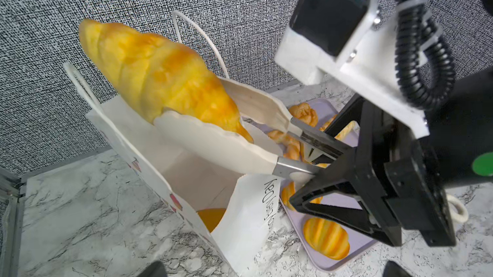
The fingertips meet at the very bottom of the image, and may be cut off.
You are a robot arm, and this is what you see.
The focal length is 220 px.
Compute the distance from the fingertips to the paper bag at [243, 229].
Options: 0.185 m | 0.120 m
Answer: 0.185 m
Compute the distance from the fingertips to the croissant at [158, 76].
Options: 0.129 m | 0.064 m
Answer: 0.129 m
